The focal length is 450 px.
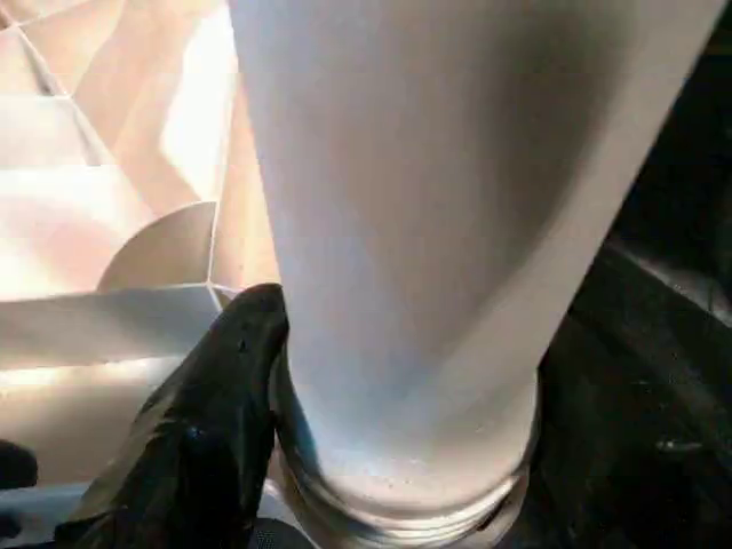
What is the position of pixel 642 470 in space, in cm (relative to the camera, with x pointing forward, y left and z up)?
(6.0, -3.8, -2.6)

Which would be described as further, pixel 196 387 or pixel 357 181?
pixel 196 387

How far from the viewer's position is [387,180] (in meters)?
0.04

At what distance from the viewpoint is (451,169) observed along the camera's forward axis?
0.04 meters

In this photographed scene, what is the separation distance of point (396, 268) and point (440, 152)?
0.047ft

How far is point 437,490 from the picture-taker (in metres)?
0.08

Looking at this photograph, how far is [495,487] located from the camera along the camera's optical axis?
3.14 inches

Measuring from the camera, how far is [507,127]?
0.129ft

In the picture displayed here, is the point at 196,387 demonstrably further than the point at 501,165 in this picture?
Yes

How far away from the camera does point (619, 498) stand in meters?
0.06

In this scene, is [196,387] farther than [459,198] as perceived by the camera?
Yes

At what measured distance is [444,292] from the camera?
0.169 ft

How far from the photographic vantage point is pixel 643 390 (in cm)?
6.5

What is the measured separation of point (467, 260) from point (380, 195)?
0.01 m

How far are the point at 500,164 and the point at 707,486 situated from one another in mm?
48

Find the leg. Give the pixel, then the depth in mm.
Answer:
[436, 230], 47 mm

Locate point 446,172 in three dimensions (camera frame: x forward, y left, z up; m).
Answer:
(0.043, -0.008, 0.010)
